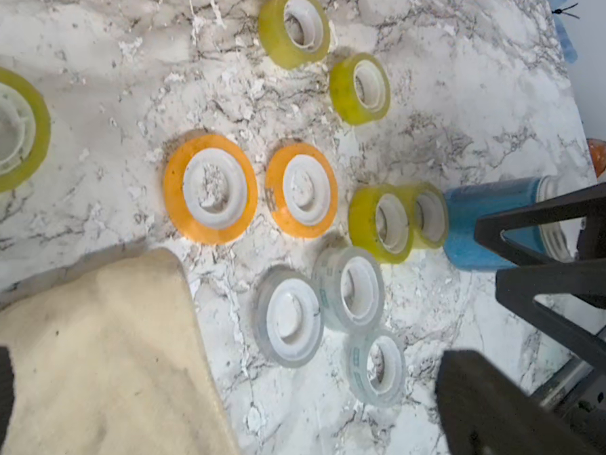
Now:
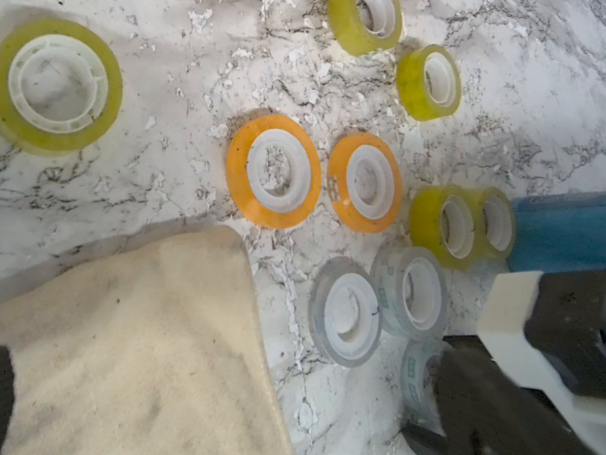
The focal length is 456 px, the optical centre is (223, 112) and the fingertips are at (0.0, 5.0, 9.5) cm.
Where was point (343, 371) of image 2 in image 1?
[288, 372]
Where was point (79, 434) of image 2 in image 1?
out of view
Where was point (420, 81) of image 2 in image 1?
[351, 89]
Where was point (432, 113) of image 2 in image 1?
[364, 118]
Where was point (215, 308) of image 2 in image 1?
[156, 328]
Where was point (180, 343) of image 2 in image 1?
[123, 365]
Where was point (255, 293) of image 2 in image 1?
[195, 309]
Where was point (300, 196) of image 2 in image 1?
[237, 211]
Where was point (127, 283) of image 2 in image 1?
[66, 314]
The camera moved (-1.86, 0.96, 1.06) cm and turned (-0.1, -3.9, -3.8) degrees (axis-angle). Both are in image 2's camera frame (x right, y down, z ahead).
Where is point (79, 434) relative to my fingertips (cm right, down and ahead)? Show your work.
Same point in image 1: out of view, so can't triangulate
Estimated depth ≈ 16.3 cm
Right of the camera ≈ -5.2 cm
Down from the camera ≈ 10.8 cm
Offset = (right, down, depth) − fingertips = (-5.2, 10.8, 16.3) − (0.0, 5.0, 9.5) = (-5.2, 5.8, 6.8) cm
Between the fingers? no
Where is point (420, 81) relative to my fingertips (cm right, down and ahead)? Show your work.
Same point in image 1: (351, 89)
Lens distortion: small
With the camera's turn undone = (351, 89) rotated by (0.1, 3.9, 3.8) degrees = (386, 97)
Shift in x = 386 − 420 = -34 px
Pixels from centre = 386 − 223 = 163 px
Depth = (focal length × move right − pixels from centre × move ahead) ÷ shift = (456 × (-1.86) − 163 × 1.06) ÷ (-34) = (-848.16 − 172.78) ÷ (-34) = -1020.94 ÷ (-34) = 30.0 cm
Right of the camera = (x − centre x) × depth ÷ focal length = (420 − 223) × 30.0 ÷ 456 = 13.0 cm
Down from the camera = (y − centre y) × depth ÷ focal length = (81 − 112) × 30.0 ÷ 456 = -2.0 cm
Offset = (right, down, depth) − fingertips = (13.0, -2.0, 30.0) − (0.0, 5.0, 9.5) = (13.0, -7.0, 20.5) cm
Between the fingers? no
